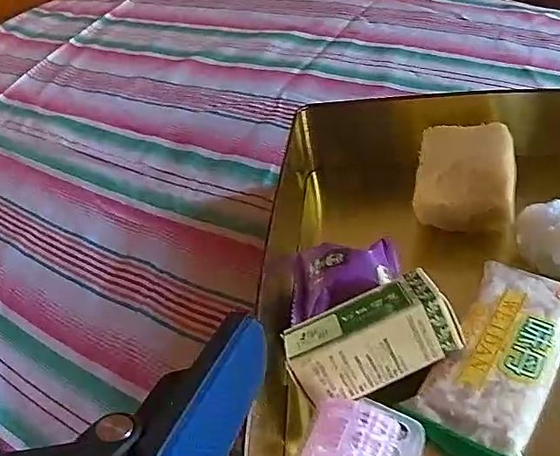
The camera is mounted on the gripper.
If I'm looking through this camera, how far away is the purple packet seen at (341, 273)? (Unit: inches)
About 10.1 inches from the camera.

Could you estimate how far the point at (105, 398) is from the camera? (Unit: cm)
Approximately 26.9 centimetres.

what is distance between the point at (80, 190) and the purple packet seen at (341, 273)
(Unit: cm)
They're about 23.6 centimetres apart.

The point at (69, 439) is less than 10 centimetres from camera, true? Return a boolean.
false

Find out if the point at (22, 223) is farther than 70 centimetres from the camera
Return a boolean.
false

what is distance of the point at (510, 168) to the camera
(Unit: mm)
That's 284 millimetres.

